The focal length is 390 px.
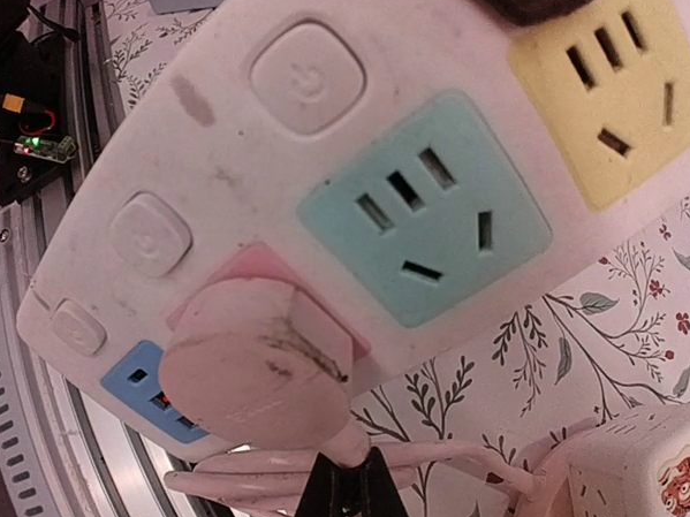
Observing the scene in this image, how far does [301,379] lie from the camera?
6.2cm

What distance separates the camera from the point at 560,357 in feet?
0.64

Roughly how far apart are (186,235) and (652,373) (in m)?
0.27

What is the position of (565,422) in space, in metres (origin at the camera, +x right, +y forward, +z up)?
(0.122, 0.181, -0.090)

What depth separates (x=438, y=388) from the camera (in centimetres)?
18.9

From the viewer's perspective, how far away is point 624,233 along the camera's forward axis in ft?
0.20

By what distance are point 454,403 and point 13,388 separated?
0.26 m

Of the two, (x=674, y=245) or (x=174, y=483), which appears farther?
(x=674, y=245)

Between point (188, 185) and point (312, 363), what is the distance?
0.04 meters

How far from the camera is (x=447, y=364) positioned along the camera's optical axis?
0.19 metres

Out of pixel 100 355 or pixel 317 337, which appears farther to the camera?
pixel 100 355

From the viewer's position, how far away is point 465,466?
0.572 feet

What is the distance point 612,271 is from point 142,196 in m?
0.26

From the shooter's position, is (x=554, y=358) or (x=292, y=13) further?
(x=554, y=358)

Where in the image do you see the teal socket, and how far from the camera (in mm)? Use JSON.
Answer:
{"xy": [424, 222], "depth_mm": 63}

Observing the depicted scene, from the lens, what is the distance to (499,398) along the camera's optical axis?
186 mm

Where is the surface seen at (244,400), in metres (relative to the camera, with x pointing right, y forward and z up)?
(-0.018, 0.065, -0.025)

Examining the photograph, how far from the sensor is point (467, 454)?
166 mm
